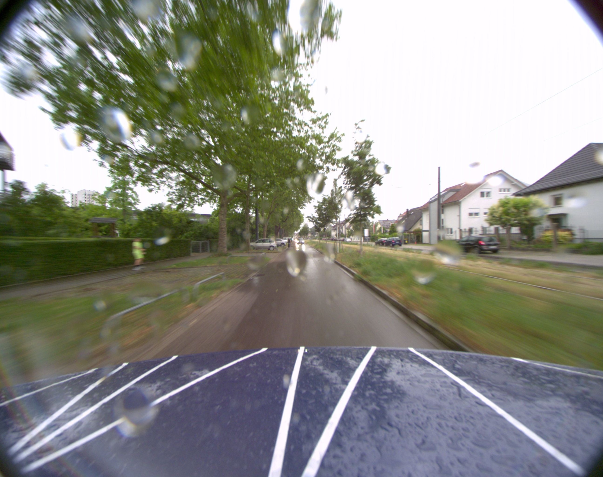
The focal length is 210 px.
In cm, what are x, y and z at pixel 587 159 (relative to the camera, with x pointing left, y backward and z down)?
(-2897, -2156, -829)

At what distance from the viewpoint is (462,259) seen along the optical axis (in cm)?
1419

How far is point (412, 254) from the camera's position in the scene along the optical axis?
1873cm

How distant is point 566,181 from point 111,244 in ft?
128

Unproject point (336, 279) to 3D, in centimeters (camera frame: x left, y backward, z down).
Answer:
(-133, -840, 152)

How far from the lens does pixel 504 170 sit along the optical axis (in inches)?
1251

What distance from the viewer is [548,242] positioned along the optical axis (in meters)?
18.5

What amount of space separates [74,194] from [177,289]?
3554 cm

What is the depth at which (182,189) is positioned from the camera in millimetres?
18156

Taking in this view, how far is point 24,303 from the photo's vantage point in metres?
5.50

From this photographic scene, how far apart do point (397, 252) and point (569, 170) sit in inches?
814

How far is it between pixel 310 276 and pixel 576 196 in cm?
3039

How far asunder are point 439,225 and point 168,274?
107ft

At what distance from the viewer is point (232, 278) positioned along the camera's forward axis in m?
9.12

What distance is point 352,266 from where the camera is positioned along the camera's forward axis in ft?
35.2

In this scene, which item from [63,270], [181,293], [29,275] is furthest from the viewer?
[63,270]

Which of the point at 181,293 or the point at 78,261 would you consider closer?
the point at 181,293

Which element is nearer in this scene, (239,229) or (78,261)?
(78,261)

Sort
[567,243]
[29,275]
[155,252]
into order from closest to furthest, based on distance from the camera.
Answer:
[29,275] < [155,252] < [567,243]

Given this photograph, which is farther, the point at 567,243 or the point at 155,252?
the point at 567,243

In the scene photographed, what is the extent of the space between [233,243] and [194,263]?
55.3 feet

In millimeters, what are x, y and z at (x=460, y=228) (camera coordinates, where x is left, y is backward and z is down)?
(-24338, -32621, -1954)

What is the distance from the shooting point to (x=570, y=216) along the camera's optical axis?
2182 cm
